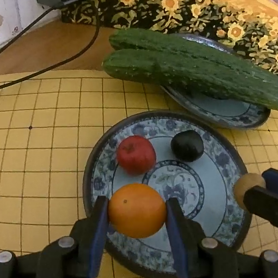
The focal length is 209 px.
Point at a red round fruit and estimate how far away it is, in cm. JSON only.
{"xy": [136, 154], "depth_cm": 15.1}
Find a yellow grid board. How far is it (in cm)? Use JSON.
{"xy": [15, 175], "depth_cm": 15.7}
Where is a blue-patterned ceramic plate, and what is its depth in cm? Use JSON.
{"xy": [226, 230], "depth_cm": 15.8}
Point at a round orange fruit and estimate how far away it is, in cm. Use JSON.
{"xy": [137, 210], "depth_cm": 10.5}
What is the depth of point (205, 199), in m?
0.172
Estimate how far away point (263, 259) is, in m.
0.062
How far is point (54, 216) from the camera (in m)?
0.149
